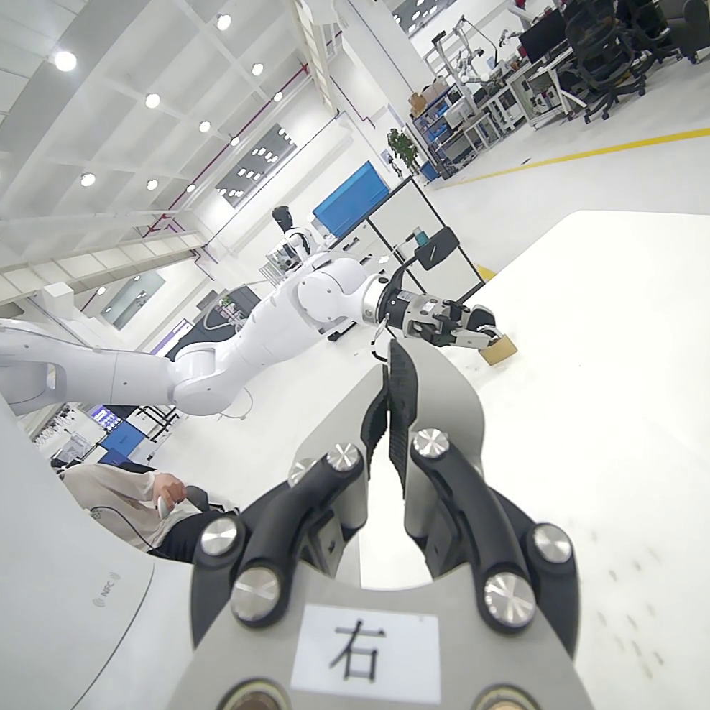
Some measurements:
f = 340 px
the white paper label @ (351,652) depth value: 5.1 cm
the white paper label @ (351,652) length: 2.2 cm
